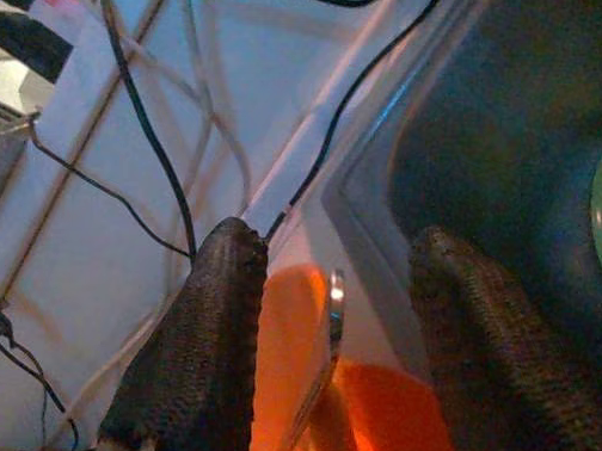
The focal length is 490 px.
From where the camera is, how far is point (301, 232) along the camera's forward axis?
16.31 inches

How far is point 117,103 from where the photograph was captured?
42.4 cm

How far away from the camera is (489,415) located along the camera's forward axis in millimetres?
67

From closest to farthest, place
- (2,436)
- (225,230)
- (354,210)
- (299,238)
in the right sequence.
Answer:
1. (225,230)
2. (354,210)
3. (299,238)
4. (2,436)

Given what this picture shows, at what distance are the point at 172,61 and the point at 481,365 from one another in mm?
415

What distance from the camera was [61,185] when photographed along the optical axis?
1.447 ft

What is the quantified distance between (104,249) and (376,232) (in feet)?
0.97

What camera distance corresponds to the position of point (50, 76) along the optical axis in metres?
0.46

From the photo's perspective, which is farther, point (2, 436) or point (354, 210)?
point (2, 436)

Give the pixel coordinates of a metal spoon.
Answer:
(335, 317)

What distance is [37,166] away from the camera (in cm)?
42.1

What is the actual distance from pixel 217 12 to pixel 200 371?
16.10 inches

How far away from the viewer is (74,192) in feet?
1.47

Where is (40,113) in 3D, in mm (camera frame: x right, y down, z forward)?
(-235, -100, 422)

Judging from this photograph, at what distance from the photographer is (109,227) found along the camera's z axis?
46.3 cm

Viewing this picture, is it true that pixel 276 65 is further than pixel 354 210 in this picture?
Yes

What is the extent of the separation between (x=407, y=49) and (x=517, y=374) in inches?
15.25

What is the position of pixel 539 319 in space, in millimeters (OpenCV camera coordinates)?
(34, 13, 68)
